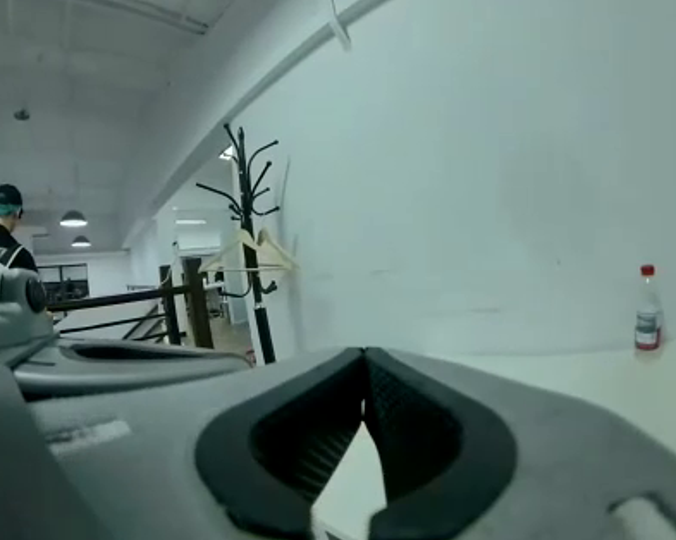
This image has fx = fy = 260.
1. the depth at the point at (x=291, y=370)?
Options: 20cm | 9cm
9cm
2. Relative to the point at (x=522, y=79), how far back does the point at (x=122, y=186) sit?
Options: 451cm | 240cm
451cm
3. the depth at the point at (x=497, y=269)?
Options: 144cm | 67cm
67cm
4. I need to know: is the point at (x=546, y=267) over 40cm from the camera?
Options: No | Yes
Yes
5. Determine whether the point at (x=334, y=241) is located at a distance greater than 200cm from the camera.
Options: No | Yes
No
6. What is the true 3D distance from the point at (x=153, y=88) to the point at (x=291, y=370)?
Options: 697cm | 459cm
459cm
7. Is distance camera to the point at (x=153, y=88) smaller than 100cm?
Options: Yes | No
No
